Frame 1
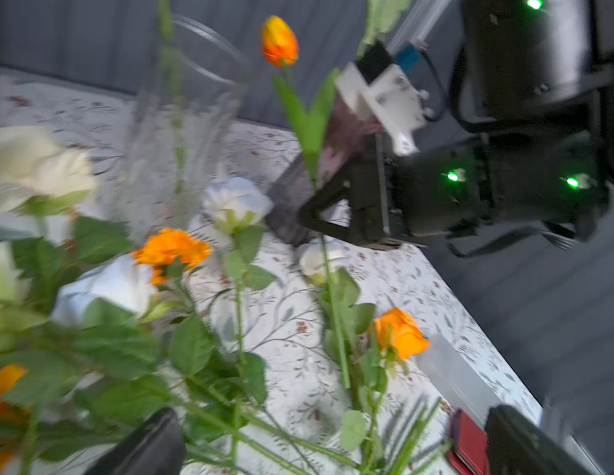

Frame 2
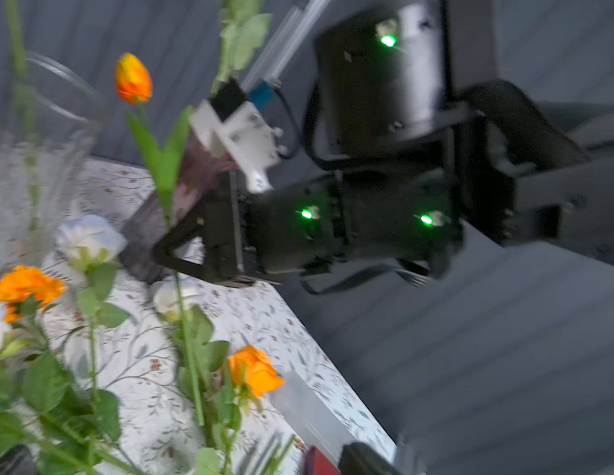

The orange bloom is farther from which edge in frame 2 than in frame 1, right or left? right
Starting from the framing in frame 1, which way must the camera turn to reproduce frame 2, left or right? right
